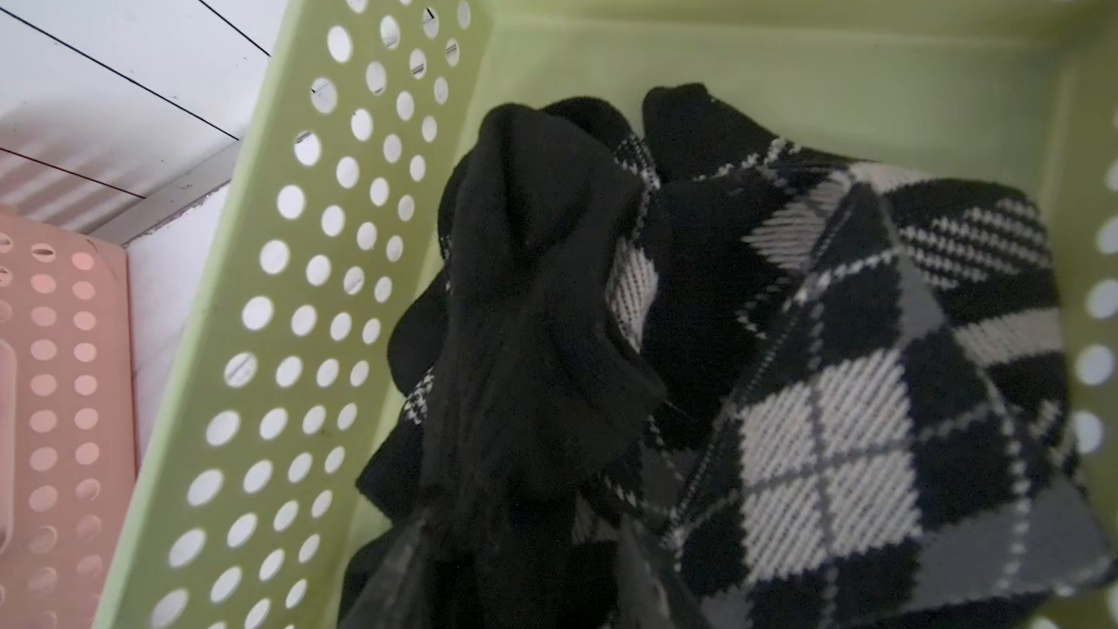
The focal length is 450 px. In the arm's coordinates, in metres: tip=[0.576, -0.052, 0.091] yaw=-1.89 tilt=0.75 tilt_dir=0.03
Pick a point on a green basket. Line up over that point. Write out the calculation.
Green basket: at (316, 236)
Going straight down, the gripper lands at: (539, 537)
Error right in the picture ≈ -0.067 m
Error up in the picture ≈ 0.072 m
Picture right, in the arm's axes = (cos(yaw), sin(yaw)) = (cos(-1.89), sin(-1.89)) = (-0.314, -0.949)
Picture up, in the arm's axes = (-sin(yaw), cos(yaw)) = (0.949, -0.314)
Move = error right × picture right + error up × picture up = -0.067 × (-0.314, -0.949) + 0.072 × (0.949, -0.314) = (0.089, 0.041) m
Goal = tip + move = (0.576, -0.052) + (0.089, 0.041) = (0.665, -0.011) m
Distance to move = √(0.089² + 0.041²) = 0.098 m
Lined up before moving (within 0.02 m)? 0.098 ≥ 0.02, so no
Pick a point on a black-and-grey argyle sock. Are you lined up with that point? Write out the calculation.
Black-and-grey argyle sock: at (843, 410)
Going straight down, the gripper lands at: (539, 537)
Error right in the picture ≈ 0.062 m
Error up in the picture ≈ 0.027 m
Picture right, in the arm's axes = (cos(yaw), sin(yaw)) = (cos(-1.89), sin(-1.89)) = (-0.314, -0.949)
Picture up, in the arm's axes = (-sin(yaw), cos(yaw)) = (0.949, -0.314)
Move = error right × picture right + error up × picture up = 0.062 × (-0.314, -0.949) + 0.027 × (0.949, -0.314) = (0.006, -0.067) m
Goal = tip + move = (0.576, -0.052) + (0.006, -0.067) = (0.582, -0.119) m
Distance to move = √(0.006² + (-0.067)²) = 0.067 m
Lined up (within 0.02 m)? 0.067 ≥ 0.02, so no
